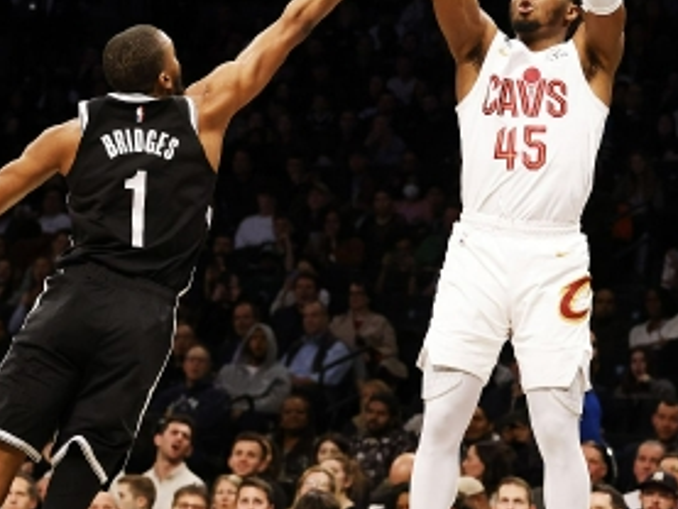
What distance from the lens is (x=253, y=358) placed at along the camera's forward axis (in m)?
16.9

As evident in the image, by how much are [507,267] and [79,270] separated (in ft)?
5.12

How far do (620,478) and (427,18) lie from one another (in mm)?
8541

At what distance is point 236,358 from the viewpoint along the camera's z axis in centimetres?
1720

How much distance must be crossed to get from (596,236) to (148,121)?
11.4 m

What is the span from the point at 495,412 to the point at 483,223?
7358mm

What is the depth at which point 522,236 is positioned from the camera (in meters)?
8.46

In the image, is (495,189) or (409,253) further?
(409,253)

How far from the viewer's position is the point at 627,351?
17525 millimetres

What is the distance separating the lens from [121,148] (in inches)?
314

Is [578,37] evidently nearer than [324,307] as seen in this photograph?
Yes

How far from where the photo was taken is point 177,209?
7.94 m

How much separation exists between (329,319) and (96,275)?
9890 mm

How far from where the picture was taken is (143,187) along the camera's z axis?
7.92 metres

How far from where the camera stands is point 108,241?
797cm

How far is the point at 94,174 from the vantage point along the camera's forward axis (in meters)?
7.99

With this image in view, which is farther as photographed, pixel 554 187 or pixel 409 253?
pixel 409 253

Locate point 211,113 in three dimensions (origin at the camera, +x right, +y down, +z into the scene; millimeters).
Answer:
(-438, -485, 8047)

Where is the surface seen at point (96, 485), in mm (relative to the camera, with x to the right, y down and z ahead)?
(-816, 779, 7896)

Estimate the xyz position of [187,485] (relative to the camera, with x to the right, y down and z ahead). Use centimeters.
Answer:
(-89, 136, 1381)

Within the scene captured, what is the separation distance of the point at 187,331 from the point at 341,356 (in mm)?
1134
